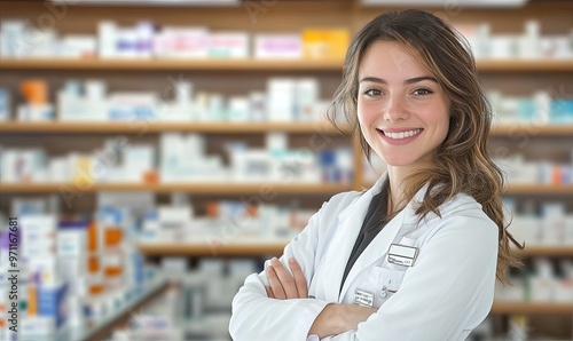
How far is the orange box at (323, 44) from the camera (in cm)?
411.7
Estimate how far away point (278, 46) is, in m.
4.125
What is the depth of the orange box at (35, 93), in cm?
423.0
